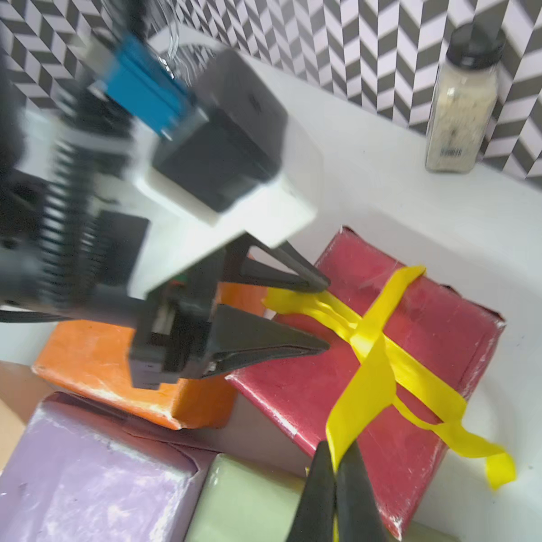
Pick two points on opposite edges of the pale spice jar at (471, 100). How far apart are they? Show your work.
True span: about 5.8 cm
Endpoints: (434, 92), (494, 105)
Apparent span = sqrt((494 - 434)^2 + (105 - 92)^2) = 61 px
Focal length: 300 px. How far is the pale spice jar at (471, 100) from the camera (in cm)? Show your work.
Distance = focal length * true span / apparent span = 300 * 5.8 / 61 = 28.5 cm
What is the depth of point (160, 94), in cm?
7.9
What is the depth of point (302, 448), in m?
0.185
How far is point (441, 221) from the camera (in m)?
0.327
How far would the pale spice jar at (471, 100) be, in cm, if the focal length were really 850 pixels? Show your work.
Distance = focal length * true span / apparent span = 850 * 5.8 / 61 = 80.8 cm
